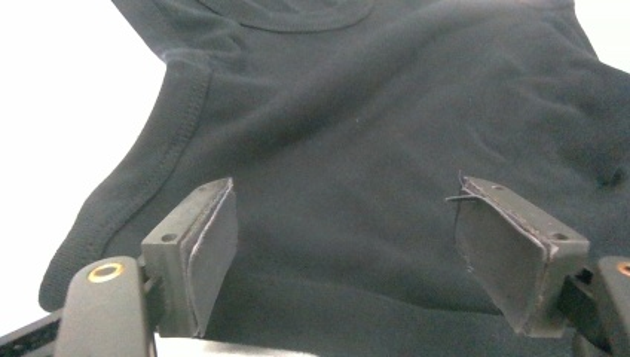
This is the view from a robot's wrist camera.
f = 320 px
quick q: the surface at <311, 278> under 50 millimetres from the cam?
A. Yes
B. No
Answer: B
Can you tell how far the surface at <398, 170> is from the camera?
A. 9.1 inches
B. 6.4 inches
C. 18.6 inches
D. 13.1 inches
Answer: B
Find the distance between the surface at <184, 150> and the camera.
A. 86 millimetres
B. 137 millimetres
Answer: B
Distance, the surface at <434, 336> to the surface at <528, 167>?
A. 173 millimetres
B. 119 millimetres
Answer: B
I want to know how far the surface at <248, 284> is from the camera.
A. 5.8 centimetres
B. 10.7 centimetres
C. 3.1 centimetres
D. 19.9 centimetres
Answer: B
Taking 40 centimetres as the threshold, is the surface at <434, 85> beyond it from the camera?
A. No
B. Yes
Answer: A
